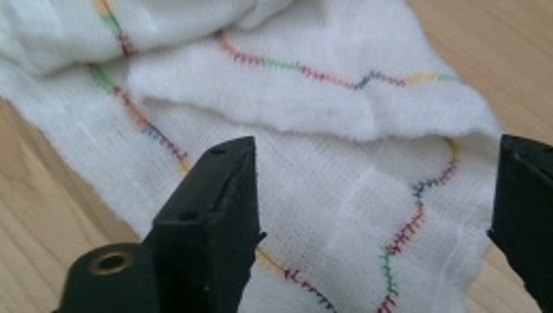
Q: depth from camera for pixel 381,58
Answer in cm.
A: 18.5 cm
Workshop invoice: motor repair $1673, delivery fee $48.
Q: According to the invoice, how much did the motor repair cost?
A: The motor repair cost $1673.
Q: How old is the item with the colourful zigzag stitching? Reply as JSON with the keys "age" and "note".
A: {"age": null, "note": "The photo can't show how old it is."}
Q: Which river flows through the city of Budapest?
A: The Danube flows through Budapest.
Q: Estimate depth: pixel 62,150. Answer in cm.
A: 16.3 cm
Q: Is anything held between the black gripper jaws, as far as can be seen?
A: No, the jaws look open and don't appear to be gripping anything.
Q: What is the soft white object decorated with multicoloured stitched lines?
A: It is a piece of white cloth.
